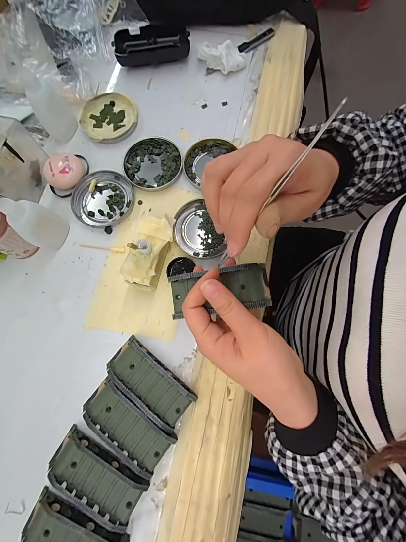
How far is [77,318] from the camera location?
0.913ft

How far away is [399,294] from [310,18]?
0.467 meters

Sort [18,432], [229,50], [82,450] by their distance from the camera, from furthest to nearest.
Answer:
1. [229,50]
2. [18,432]
3. [82,450]

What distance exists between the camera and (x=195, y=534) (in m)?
0.224

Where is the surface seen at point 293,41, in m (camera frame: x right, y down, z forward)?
(0.147, -0.370, 0.380)

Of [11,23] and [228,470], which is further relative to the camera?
[11,23]

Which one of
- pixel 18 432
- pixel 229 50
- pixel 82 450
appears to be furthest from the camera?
pixel 229 50

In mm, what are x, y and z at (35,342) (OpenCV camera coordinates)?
(-196, 83, 275)

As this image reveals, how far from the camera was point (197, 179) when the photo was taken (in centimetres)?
31.9

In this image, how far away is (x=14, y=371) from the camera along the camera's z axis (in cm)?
26.7

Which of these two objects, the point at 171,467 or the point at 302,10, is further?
the point at 302,10

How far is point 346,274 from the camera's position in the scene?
217 mm

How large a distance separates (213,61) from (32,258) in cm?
37.7

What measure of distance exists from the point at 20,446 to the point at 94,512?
4.11 inches

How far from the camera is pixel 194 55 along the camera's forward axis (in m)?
0.356

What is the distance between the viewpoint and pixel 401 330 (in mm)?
168

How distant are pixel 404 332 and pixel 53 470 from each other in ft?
1.106

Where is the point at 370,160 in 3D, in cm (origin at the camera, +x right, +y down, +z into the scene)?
(14.1, -9.3, 19.8)

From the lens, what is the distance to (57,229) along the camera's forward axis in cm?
28.2

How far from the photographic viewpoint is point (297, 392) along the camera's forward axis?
18.2cm

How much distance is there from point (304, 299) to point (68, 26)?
526 mm

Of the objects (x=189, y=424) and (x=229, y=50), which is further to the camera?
(x=229, y=50)
